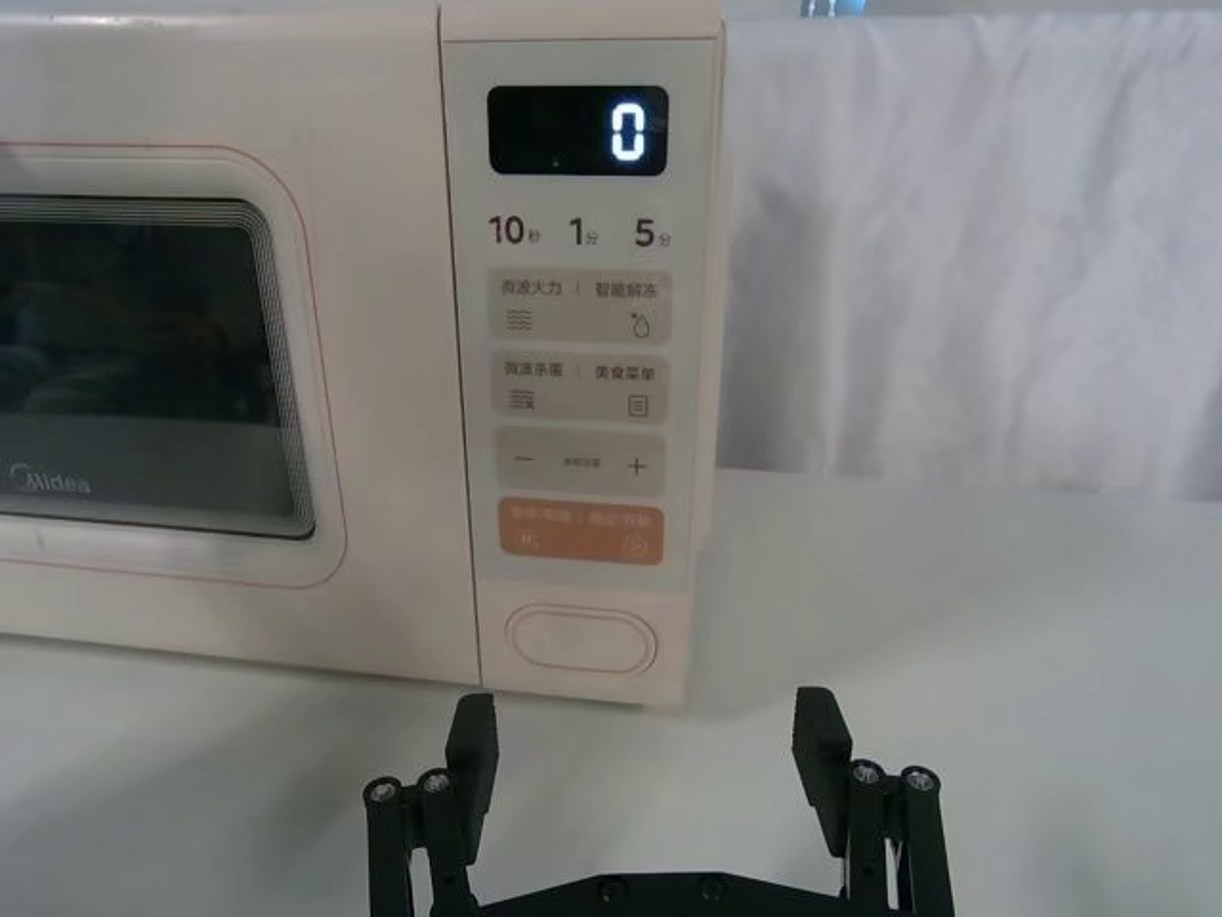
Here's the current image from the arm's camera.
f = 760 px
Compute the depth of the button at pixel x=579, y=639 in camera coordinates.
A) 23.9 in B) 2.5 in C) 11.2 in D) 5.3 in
C)
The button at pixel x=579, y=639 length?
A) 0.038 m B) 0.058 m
B)
